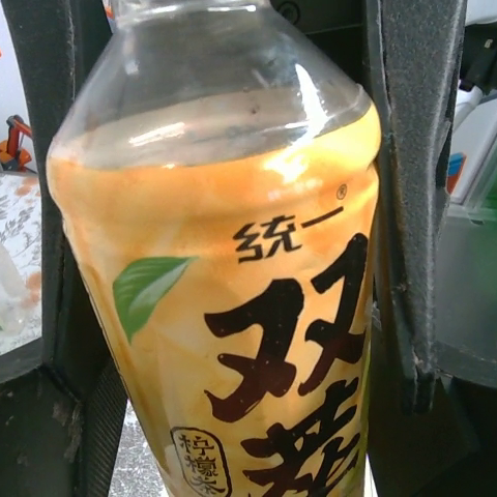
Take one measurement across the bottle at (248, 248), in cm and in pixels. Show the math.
Actual span ≈ 4.8 cm
Endpoints: (72, 248), (369, 248)
Apparent span = 369 − 72 = 297 px
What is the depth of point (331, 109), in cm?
5.8
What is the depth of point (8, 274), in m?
0.533
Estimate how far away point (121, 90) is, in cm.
6.1
